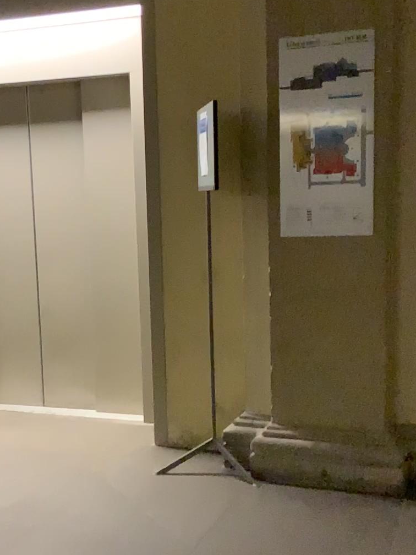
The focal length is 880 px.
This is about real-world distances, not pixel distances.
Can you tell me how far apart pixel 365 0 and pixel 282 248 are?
3.80 ft

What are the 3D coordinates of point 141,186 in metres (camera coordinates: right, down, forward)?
(-0.36, -0.49, 4.75)

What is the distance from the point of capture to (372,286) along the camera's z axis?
4137 mm

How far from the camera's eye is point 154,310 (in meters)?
4.80

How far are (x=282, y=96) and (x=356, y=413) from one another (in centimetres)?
153

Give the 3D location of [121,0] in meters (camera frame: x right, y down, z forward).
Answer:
(-0.48, -1.51, 4.84)

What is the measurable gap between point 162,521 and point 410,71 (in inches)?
89.7

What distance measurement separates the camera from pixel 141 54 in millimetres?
4698

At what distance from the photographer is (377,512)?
3800 mm

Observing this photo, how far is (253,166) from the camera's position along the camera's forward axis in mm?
4286

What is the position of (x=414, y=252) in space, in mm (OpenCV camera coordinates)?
(957, -112, 4169)

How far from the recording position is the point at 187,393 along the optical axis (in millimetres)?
4744

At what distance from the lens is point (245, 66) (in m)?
4.49

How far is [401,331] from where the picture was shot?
420 cm

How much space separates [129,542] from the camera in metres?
3.50
